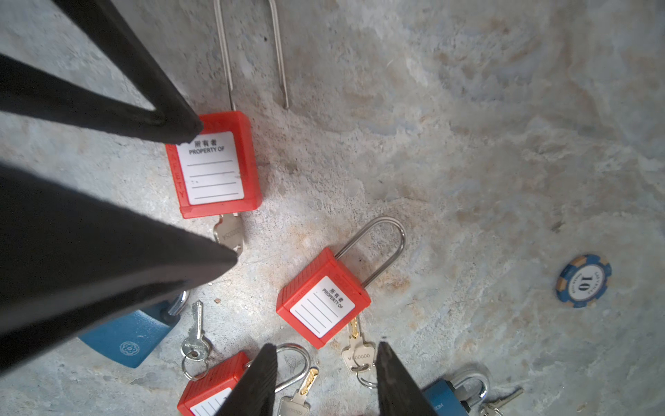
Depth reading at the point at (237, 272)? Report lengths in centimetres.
15 cm.
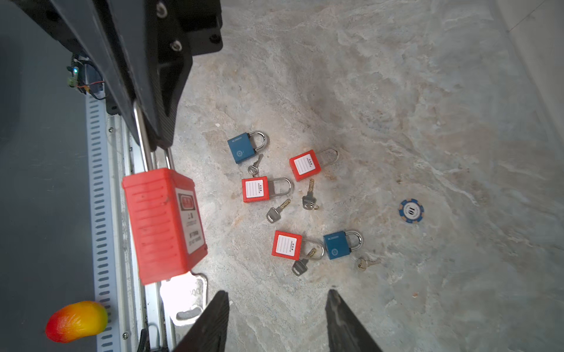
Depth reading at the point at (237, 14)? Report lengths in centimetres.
43 cm.
